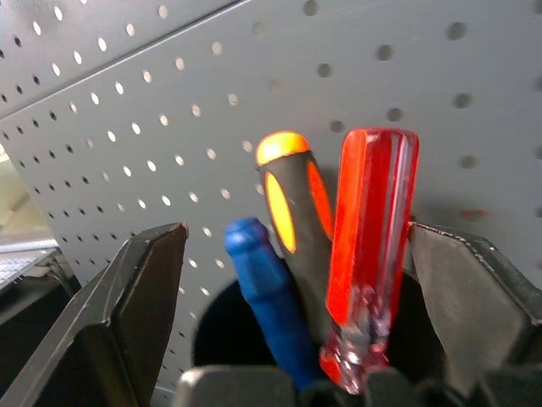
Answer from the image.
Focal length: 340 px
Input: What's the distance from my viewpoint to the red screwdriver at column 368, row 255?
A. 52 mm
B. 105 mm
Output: B
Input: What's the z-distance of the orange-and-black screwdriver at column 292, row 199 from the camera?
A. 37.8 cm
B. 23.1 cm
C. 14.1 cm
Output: C
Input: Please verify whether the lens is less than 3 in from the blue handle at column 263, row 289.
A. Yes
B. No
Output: B
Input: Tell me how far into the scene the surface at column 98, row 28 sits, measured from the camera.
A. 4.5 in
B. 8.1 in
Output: B
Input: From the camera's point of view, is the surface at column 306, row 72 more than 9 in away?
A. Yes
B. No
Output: B
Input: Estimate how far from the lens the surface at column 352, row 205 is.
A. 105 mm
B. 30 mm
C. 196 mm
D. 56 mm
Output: A
